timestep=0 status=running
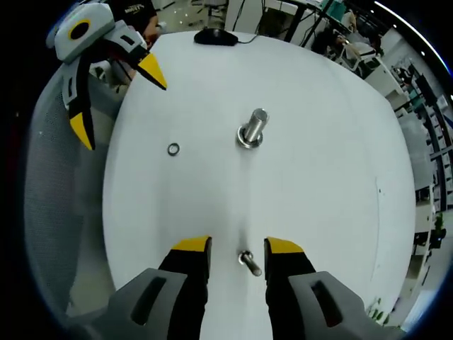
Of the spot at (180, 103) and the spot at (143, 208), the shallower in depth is the spot at (143, 208).
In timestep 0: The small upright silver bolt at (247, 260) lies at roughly 15.6 cm from the camera.
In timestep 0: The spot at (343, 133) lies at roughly 25.4 cm from the camera.
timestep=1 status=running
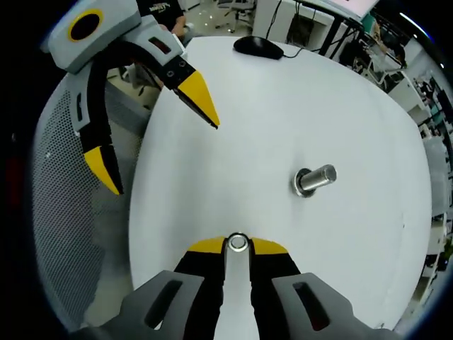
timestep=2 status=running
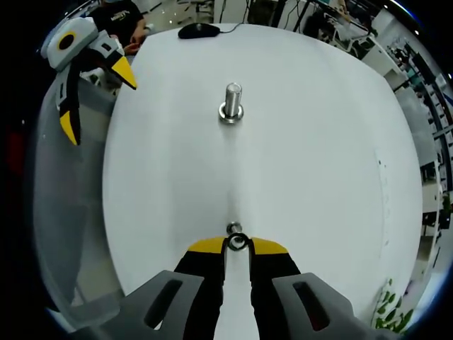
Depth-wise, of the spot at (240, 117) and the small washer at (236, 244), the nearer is the small washer at (236, 244).
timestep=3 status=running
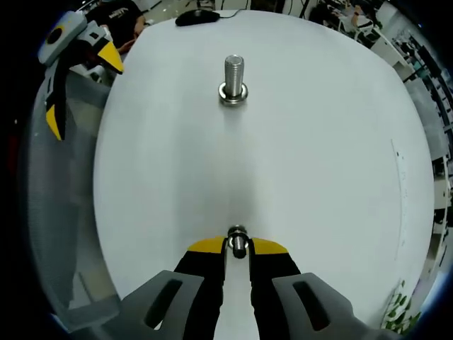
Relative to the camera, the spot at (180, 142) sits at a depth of 16.6 cm.
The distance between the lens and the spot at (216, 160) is 16.2 cm.
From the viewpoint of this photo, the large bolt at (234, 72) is 11.9 cm away.
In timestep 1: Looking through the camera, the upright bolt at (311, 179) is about 14.2 cm away.
